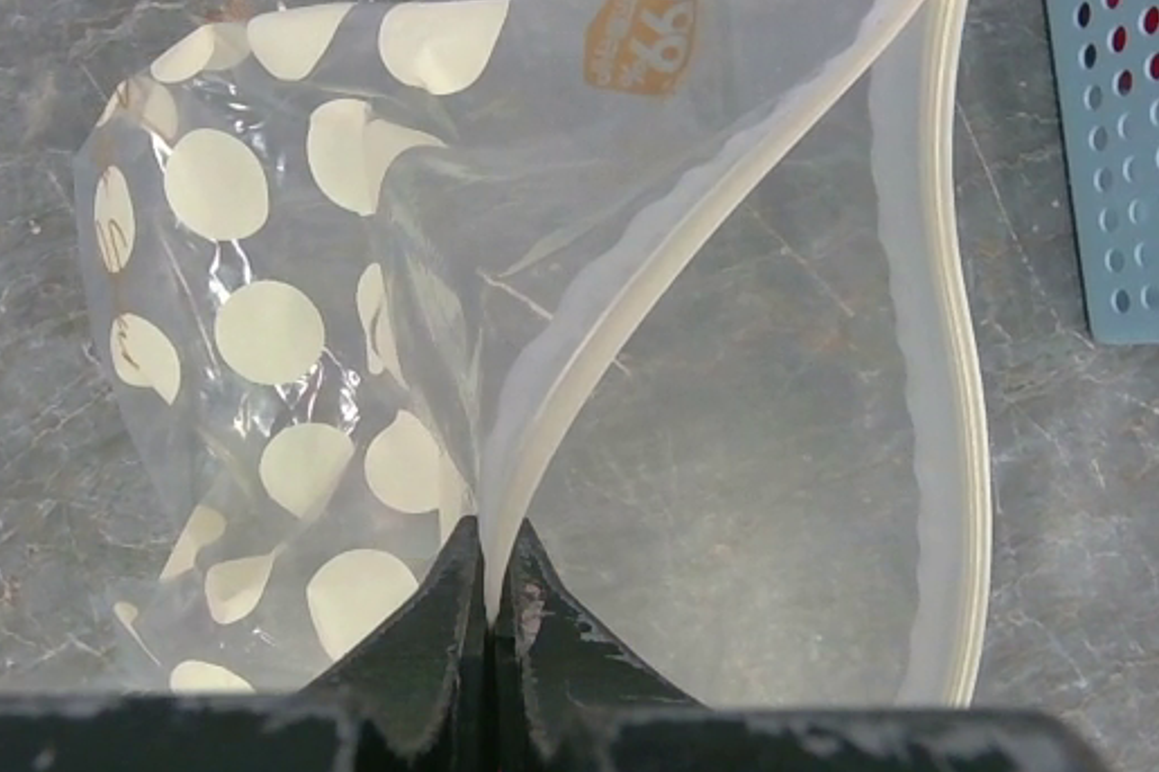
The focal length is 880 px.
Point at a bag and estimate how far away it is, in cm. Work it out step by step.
Location: (665, 352)
Edges: (88, 291), (962, 291)
Span in the image = 962 - 88 = 874 px
Real span ≈ 33.1 cm
Distance = focal length * real span / span in the image = 880 * 33.1 / 874 = 33.3 cm
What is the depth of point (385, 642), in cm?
9.3
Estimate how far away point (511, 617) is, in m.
0.101
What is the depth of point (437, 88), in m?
0.320
